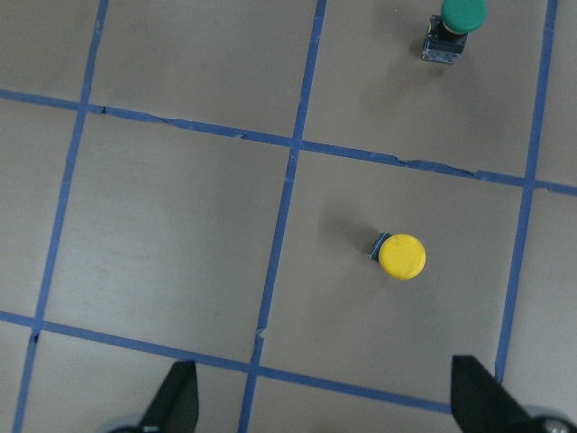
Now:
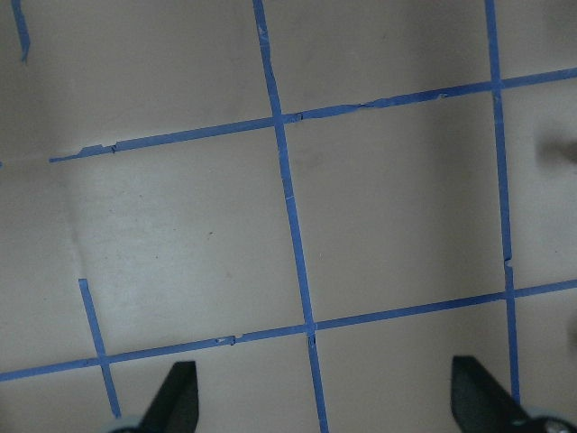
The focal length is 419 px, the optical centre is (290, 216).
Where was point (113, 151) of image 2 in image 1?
out of view
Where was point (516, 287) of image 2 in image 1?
[262, 363]
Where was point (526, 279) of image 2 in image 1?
[275, 358]
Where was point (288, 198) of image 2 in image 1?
[65, 182]
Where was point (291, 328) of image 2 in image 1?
[18, 317]
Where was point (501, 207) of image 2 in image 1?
[269, 268]
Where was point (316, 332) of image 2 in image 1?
[42, 332]
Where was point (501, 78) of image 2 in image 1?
[303, 138]
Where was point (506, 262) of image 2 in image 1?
[258, 331]
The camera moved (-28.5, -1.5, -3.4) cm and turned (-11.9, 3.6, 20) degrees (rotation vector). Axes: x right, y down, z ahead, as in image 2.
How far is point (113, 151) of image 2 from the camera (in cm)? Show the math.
Match in image 1: out of view, so can't triangulate
Estimated depth ≈ 45.2 cm
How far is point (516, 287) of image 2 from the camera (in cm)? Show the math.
Match in image 1: (262, 363)
Lens distortion: small
Without the rotation = (262, 363) rotated by (11.9, -3.6, -20) degrees = (273, 278)
Shift in x = 273 − 516 = -243 px
Pixels from centre = 273 − 290 = -17 px
Depth = (focal length × move right − pixels from centre × move ahead) ÷ shift = (419 × (-28.5) − (-17) × (-3.4)) ÷ (-243) = (-11941.5 − 57.8) ÷ (-243) = -11999.3 ÷ (-243) = 49.4 cm
